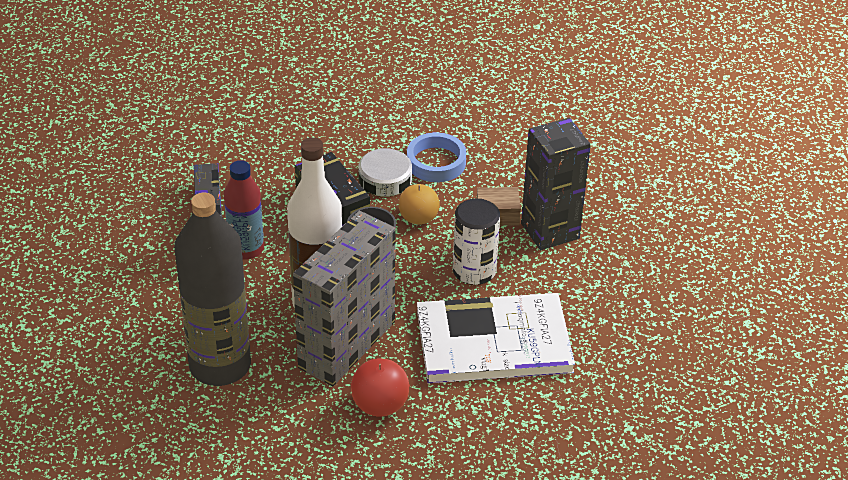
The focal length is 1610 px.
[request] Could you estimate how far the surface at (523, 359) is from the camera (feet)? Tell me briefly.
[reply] 7.5 ft from the camera.
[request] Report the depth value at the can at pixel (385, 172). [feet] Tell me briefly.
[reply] The depth is 8.3 ft.
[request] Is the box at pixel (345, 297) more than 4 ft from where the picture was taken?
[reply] Yes.
